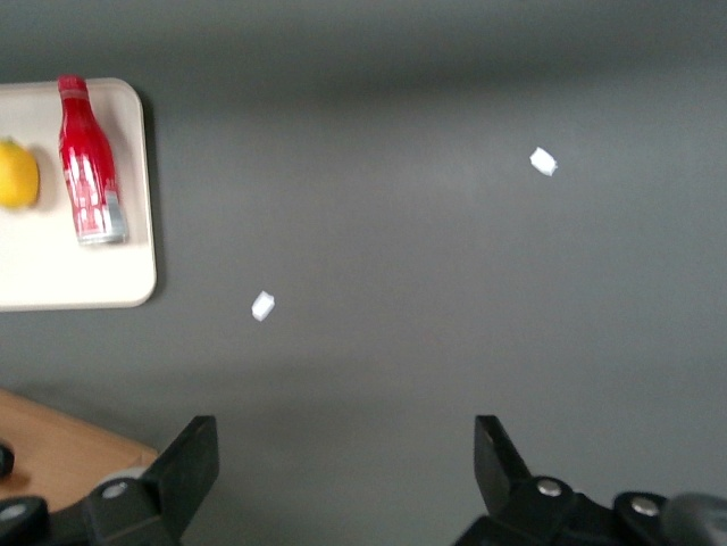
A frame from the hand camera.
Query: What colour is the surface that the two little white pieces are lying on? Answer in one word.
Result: Grey
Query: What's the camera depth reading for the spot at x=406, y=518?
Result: 0.552 m.
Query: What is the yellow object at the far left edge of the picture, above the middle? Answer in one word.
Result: Lemon
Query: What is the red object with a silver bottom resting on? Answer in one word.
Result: Tray
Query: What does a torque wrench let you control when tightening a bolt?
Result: How tightly it's turned
